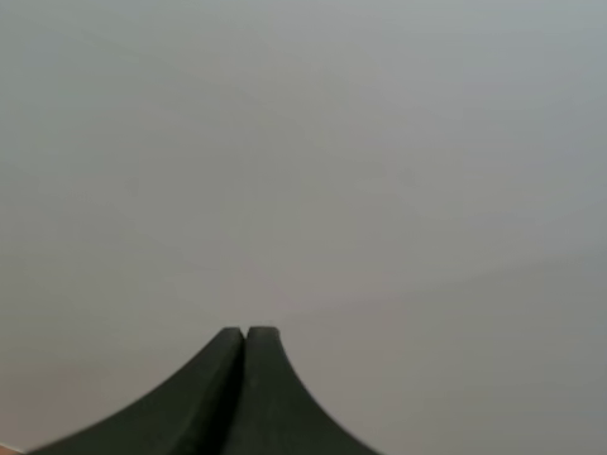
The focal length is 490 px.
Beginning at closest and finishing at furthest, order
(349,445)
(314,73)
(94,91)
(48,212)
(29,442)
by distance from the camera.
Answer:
(349,445) → (314,73) → (94,91) → (48,212) → (29,442)

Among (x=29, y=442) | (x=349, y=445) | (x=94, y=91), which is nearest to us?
(x=349, y=445)

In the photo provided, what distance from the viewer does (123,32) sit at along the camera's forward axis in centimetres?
31.5

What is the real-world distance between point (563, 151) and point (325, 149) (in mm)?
151

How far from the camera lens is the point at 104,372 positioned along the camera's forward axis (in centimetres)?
46.5

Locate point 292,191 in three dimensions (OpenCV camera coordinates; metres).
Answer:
(-0.008, -0.026, 0.346)

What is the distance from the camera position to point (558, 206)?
0.321 metres

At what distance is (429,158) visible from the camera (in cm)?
32.0

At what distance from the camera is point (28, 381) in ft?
1.616

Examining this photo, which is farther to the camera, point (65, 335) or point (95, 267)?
point (65, 335)

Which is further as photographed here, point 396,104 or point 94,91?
point 94,91

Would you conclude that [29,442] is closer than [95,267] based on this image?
No

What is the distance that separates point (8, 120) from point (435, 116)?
30.7 centimetres

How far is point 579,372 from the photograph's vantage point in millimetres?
374

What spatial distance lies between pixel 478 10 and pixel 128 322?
36.3cm

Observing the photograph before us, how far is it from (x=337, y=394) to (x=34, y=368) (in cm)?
29.8

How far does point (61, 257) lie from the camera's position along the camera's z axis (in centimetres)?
40.9

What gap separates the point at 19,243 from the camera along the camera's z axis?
0.410 metres

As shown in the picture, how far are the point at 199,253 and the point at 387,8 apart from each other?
222 millimetres

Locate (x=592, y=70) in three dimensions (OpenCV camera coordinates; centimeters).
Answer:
(17.0, -9.3, 28.3)

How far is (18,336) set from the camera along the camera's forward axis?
1.524 feet

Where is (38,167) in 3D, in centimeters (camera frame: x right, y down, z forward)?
(-20.3, -4.6, 37.2)

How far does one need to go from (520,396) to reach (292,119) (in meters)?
0.284
